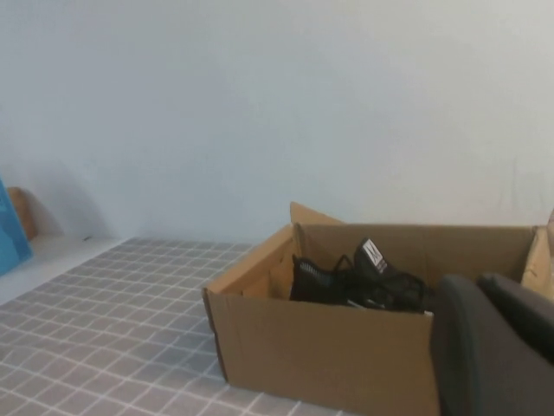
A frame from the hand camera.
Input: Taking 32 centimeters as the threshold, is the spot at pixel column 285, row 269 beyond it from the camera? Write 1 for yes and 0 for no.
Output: 1
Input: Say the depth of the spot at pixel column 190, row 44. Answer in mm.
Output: Roughly 904 millimeters from the viewpoint.
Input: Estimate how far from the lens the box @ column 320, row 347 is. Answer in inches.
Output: Close to 19.9 inches.
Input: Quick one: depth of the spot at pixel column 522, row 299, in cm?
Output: Approximately 9.9 centimeters.
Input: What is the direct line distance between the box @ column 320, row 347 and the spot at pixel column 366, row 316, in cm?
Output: Best guess: 6.8 centimeters.
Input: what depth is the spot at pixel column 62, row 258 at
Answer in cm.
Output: The spot at pixel column 62, row 258 sits about 112.1 centimeters away.
